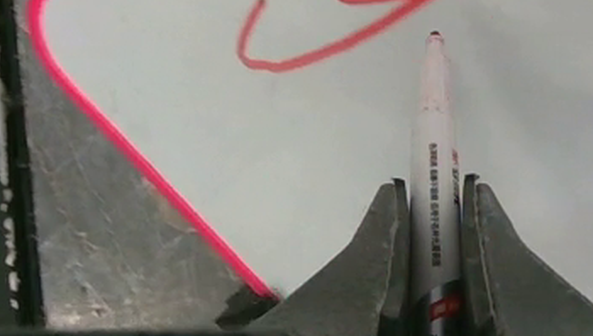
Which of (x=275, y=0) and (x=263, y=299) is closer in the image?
(x=275, y=0)

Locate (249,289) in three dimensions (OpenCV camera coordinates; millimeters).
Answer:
(-16, 46, 293)

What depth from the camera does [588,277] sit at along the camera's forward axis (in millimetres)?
213

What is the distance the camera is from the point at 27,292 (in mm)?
308

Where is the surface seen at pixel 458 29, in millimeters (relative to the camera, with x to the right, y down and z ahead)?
(44, -38, 195)

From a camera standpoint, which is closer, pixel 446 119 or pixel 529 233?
pixel 446 119

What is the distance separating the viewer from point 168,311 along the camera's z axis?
308 millimetres

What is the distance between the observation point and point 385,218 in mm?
114

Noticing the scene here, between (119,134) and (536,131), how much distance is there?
14.9 centimetres

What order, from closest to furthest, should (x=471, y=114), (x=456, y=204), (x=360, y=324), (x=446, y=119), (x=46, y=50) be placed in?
(x=360, y=324) → (x=456, y=204) → (x=446, y=119) → (x=471, y=114) → (x=46, y=50)

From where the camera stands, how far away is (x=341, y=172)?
9.39 inches

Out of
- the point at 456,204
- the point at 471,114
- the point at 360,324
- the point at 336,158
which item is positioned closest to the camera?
the point at 360,324

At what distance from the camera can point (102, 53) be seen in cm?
25.9

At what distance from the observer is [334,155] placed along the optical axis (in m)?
0.24

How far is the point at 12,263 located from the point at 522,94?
0.21 m

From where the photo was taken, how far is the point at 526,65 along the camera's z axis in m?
0.19

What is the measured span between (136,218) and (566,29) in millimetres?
188

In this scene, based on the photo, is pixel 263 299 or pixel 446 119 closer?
pixel 446 119

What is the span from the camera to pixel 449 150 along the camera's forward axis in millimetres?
145

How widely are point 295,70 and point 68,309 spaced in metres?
0.14

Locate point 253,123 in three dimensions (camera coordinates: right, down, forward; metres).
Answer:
(-0.013, -0.015, 0.245)

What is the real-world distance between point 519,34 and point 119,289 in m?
0.19

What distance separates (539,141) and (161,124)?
130mm
